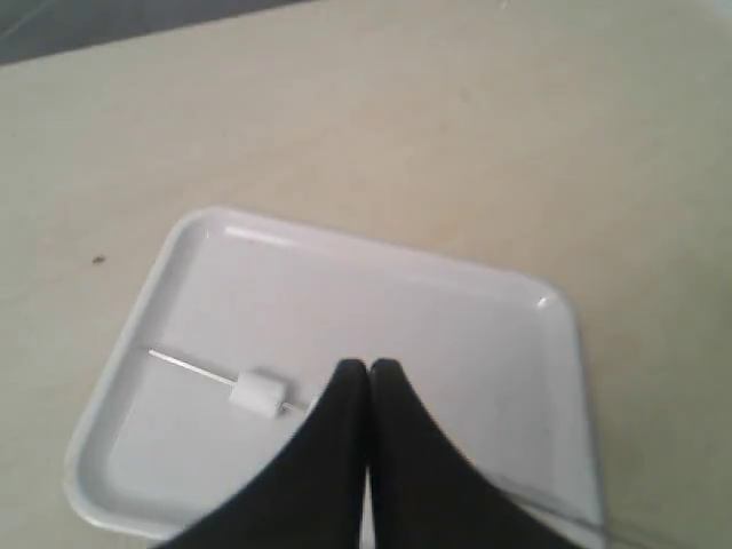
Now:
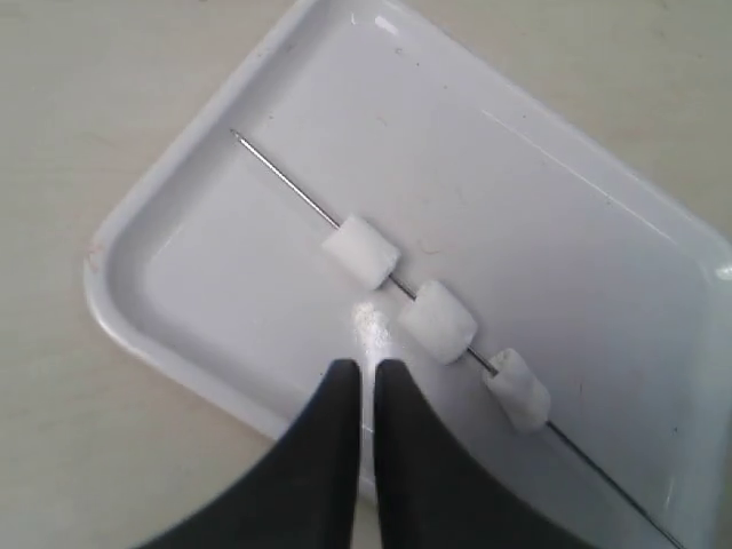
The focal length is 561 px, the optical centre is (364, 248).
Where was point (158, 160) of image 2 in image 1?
[95, 389]
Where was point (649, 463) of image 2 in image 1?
[525, 467]
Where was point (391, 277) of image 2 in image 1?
[286, 404]
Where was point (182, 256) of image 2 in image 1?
[130, 449]
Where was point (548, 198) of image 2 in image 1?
[390, 300]
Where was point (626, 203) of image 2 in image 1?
[451, 280]
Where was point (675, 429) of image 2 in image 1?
[539, 433]
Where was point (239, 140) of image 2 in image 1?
[148, 352]
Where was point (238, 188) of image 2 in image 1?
[158, 385]
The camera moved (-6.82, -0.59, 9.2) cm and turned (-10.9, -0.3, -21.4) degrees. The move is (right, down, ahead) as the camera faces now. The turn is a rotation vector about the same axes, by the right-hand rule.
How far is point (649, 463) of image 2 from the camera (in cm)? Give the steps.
In image 1: (525, 467)
Lens distortion: small
With the camera's turn undone = (525, 467) rotated by (10.9, 0.3, 21.4) degrees = (452, 394)
Parallax in x = 452 - 649 = -197 px
Pixels from centre = 452 - 364 = 88 px
Depth = (focal length * move right - pixels from centre * move ahead) / parallax = (561 * (-6.82) - 88 * 9.2) / (-197) = (-3826.02 - 809.6) / (-197) = -4635.62 / (-197) = 23.5 cm
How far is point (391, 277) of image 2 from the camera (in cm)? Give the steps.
In image 1: (286, 404)
Lens distortion: small
With the camera's turn undone = (286, 404) rotated by (10.9, 0.3, 21.4) degrees = (260, 259)
Parallax in x = 260 - 391 = -131 px
Pixels from centre = 260 - 364 = -104 px
Depth = (focal length * move right - pixels from centre * move ahead) / parallax = (561 * (-6.82) - (-104) * 9.2) / (-131) = (-3826.02 - (-956.8)) / (-131) = -2869.22 / (-131) = 21.9 cm
